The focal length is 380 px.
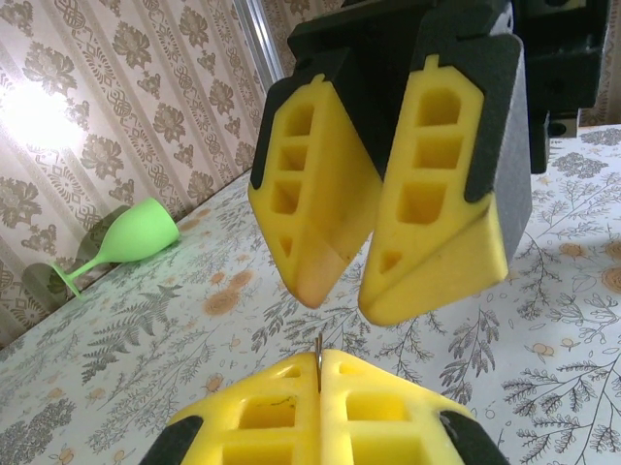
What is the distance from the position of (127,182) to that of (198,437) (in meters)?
0.664

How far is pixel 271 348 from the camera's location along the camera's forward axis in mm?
365

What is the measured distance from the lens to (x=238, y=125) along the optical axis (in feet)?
2.714

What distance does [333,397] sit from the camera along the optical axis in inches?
2.71

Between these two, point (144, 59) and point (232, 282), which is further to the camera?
point (144, 59)

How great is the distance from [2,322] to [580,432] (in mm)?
656

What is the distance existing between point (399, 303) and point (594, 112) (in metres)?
0.686

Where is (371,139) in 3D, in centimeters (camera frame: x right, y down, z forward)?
(2.0, -3.3, 13.3)

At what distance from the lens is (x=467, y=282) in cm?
9.2

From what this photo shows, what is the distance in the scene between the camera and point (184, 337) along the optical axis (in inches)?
16.35

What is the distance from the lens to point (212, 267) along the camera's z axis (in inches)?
20.70

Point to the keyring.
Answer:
(318, 347)

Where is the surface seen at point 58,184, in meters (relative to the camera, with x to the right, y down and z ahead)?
(-0.379, -0.072, 0.557)

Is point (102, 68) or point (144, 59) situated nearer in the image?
point (102, 68)

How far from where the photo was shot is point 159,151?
0.683 m

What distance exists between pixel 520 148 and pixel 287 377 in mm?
77

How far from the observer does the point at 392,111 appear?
137 millimetres
